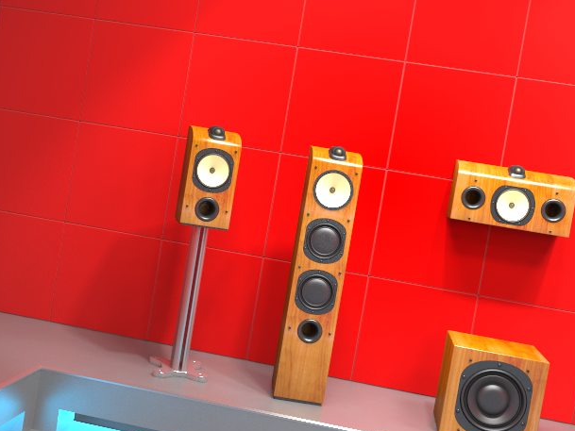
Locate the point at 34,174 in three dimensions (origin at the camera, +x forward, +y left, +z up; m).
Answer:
(4.08, 1.25, 0.20)

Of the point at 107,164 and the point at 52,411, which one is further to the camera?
the point at 107,164

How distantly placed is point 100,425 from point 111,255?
2.96ft

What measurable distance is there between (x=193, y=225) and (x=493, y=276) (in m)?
1.40

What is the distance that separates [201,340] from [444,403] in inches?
49.6

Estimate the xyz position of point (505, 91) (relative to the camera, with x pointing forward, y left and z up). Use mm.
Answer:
(3802, -978, 556)

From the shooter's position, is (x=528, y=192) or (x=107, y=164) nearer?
(x=528, y=192)

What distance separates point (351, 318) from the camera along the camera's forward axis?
3.92 metres

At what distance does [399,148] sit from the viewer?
12.7ft

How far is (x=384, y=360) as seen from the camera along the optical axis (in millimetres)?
3905

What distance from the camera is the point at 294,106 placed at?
3914 millimetres

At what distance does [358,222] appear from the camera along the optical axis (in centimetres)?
390

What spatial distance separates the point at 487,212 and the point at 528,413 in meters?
0.85

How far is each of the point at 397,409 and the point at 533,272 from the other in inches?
35.3

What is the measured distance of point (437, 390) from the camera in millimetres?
3588

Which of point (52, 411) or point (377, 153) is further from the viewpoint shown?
point (377, 153)

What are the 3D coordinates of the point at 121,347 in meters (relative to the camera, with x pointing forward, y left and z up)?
(3.82, 0.76, -0.61)

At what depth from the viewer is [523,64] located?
379cm

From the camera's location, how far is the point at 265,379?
369cm

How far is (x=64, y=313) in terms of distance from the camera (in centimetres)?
408

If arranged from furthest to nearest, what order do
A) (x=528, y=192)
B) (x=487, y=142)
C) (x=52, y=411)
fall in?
(x=487, y=142) > (x=528, y=192) > (x=52, y=411)

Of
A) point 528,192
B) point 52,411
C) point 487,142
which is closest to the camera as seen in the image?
point 52,411

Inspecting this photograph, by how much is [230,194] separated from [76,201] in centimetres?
101
